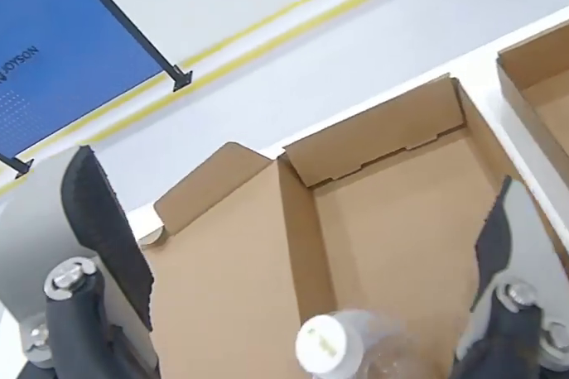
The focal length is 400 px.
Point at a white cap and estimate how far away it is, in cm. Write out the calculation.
Location: (327, 350)
Opposite edges: (301, 328), (354, 371)
Size in the image = sqrt((354 - 301)^2 + (371 - 328)^2) = 68 px
True size: about 3.5 cm
Distance from the camera = focal length * true size / size in the image = 400 * 3.5 / 68 = 20.6 cm
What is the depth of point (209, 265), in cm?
46.4
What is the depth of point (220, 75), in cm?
236.0
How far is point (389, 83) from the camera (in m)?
1.73
